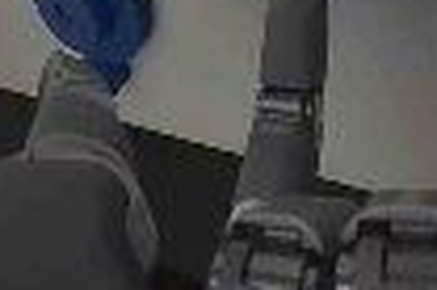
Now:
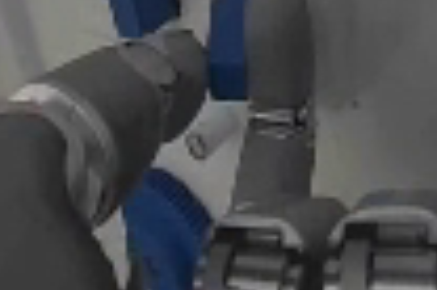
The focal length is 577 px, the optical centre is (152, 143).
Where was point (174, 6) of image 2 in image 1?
out of view
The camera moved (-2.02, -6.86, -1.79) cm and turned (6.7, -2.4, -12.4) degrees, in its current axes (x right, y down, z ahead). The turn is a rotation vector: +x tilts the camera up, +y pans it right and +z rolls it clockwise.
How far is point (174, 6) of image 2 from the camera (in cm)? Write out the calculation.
Same point in image 1: out of view, so can't triangulate
Depth: about 17.6 cm
